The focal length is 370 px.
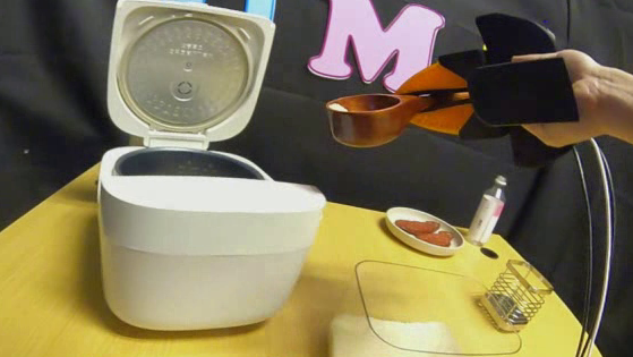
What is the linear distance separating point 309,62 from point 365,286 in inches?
23.54

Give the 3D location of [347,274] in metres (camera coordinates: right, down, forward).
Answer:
(0.059, 0.179, 0.595)

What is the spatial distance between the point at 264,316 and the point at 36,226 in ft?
1.31

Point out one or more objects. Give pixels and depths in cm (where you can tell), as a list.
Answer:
- white rice cooker [203, 245]: 30.1 cm
- wire chopstick holder [513, 297]
- small bottle [486, 209]: 87.6 cm
- wooden spoon [373, 117]

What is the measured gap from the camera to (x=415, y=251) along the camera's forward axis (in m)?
0.78

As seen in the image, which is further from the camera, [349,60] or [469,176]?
[469,176]

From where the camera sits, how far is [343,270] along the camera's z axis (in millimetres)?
608

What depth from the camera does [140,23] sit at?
0.42 m

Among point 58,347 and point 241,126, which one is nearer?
point 58,347

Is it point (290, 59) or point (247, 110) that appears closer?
point (247, 110)

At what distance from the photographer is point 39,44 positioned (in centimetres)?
66.6

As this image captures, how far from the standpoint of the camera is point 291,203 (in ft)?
1.13

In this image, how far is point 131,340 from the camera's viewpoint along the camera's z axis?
310 mm

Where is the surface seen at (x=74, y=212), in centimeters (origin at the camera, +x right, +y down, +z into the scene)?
(-41.9, 6.4, 52.6)

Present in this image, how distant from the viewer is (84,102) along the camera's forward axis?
2.535 feet

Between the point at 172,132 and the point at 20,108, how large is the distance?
55.7 cm

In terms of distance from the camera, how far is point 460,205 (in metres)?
1.08

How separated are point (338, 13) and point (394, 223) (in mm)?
588
